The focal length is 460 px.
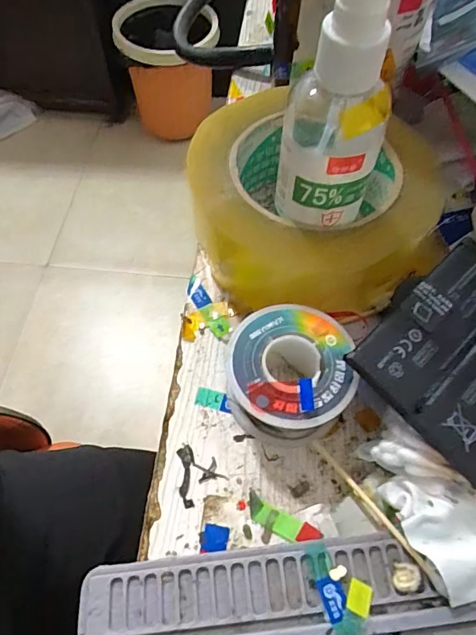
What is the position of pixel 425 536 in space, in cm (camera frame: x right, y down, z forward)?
(6.8, 7.9, 16.6)

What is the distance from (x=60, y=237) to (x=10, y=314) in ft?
0.798

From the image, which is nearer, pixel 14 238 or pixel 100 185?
pixel 14 238

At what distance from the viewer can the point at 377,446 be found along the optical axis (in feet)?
0.598

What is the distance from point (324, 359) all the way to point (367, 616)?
0.093 m

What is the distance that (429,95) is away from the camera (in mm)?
311

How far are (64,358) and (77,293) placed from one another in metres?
0.169

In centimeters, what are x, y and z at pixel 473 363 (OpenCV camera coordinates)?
(9.4, 1.9, 18.3)

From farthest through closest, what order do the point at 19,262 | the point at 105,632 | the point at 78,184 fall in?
the point at 78,184, the point at 19,262, the point at 105,632

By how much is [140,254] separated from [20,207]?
36.5cm

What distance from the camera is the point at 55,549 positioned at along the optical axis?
1.098 ft

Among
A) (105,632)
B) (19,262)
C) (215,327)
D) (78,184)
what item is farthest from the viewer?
(78,184)

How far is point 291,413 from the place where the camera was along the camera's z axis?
0.176m

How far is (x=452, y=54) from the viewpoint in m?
0.240

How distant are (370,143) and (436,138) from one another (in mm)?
149

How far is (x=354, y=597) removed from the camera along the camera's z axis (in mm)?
163

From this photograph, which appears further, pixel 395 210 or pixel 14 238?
pixel 14 238

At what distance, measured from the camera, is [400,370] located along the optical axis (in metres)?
0.176

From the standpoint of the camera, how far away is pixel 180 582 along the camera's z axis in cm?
17.1

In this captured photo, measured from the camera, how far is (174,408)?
0.209 metres

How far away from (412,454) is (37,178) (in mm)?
1388

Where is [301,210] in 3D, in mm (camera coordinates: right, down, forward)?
(28, -47, 200)

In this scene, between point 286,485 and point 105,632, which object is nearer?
point 105,632
